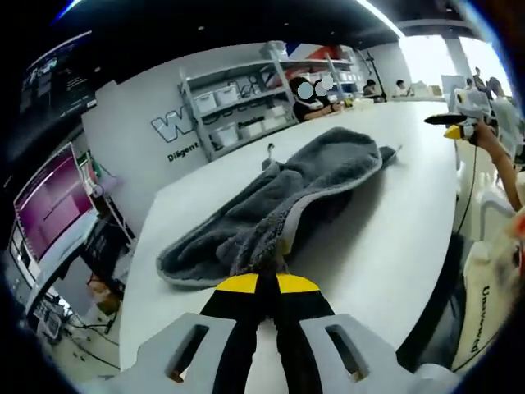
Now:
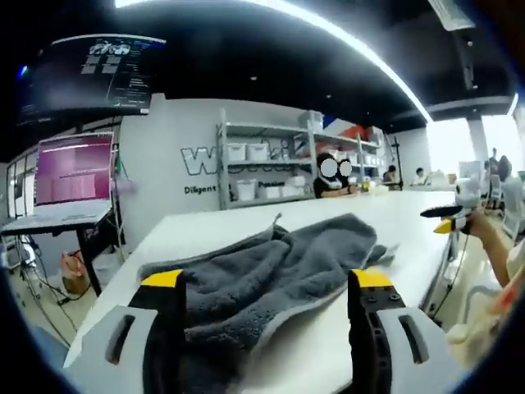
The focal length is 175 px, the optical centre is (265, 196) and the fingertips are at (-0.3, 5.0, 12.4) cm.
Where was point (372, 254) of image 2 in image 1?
[382, 156]
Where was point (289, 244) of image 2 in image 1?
[298, 170]
